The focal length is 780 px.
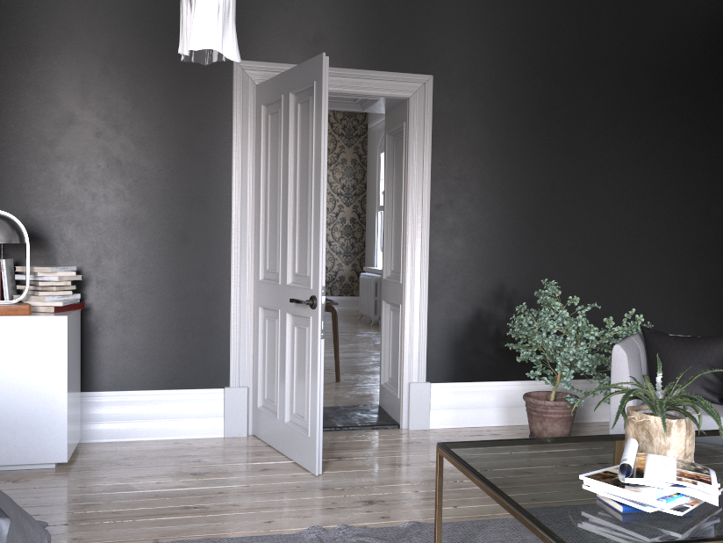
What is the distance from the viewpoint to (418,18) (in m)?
5.51

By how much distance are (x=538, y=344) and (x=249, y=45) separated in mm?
2841

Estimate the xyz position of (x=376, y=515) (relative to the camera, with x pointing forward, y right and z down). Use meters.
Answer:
(3.80, 0.08, 1.19)

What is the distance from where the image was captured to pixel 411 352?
5587 millimetres

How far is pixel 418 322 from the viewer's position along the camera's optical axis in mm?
5586

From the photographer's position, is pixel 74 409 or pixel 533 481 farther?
pixel 74 409

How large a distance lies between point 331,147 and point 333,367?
708 cm

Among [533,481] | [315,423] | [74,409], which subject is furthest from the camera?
[74,409]

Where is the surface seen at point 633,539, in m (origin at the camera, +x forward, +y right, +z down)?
(2.01, 0.72, 0.70)

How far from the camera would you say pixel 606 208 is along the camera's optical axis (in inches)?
232

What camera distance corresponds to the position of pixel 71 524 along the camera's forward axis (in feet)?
12.0

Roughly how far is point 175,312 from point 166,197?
0.76 meters

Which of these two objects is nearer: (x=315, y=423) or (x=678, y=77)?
(x=315, y=423)

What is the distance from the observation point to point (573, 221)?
5827 mm

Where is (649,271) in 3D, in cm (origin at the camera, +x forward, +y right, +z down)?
(598, 225, 0)

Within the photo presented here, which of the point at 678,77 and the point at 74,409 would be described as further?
the point at 678,77

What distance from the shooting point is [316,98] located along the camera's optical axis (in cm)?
441

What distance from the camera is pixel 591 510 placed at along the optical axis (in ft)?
7.34

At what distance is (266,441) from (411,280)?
150cm

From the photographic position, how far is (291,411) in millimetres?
4791

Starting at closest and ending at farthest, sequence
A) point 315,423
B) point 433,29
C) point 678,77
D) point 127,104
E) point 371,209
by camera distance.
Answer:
point 315,423, point 127,104, point 433,29, point 678,77, point 371,209

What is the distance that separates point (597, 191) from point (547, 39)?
118cm

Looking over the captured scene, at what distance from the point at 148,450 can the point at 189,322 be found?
862 millimetres
